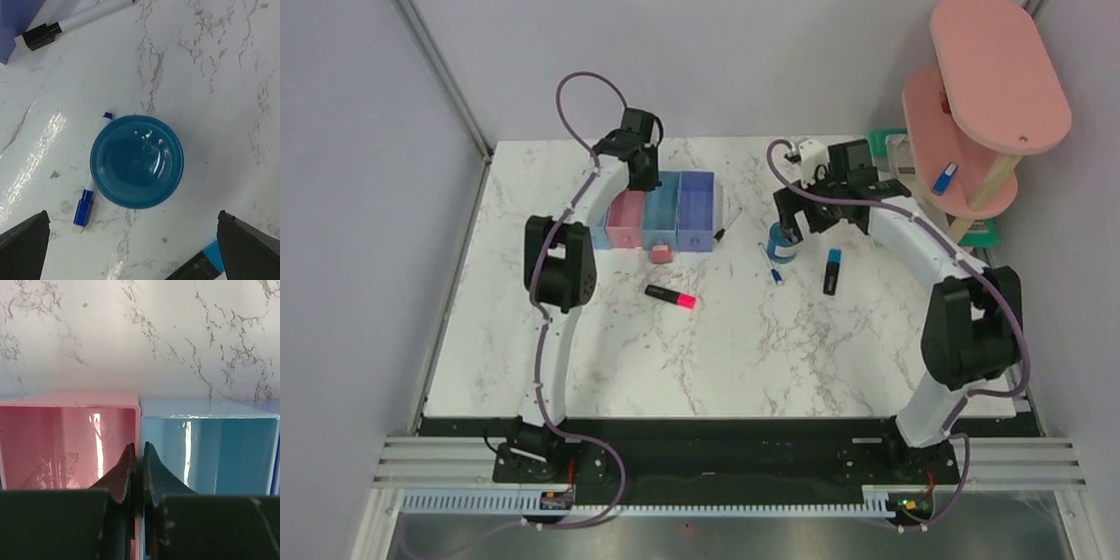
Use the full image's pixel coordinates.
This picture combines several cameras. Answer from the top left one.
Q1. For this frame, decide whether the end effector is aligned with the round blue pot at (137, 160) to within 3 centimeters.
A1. Yes.

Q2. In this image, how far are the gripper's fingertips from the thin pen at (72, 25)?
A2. Something like 0.200 meters.

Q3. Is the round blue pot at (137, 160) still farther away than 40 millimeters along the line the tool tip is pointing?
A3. Yes.

